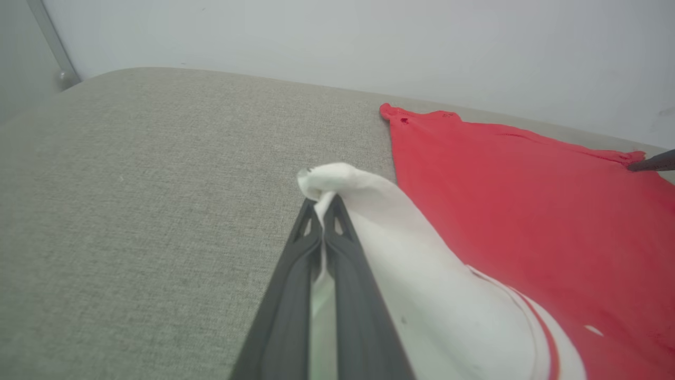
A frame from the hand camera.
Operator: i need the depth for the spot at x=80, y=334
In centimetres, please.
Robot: 12.3 centimetres
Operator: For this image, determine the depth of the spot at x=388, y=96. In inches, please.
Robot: 15.4 inches
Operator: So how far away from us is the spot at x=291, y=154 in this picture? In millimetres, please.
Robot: 242 millimetres
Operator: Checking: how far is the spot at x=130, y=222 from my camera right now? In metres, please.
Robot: 0.171 metres
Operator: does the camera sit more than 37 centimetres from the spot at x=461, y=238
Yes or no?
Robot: no
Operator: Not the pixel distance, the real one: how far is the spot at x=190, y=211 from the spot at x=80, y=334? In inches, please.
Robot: 3.4 inches
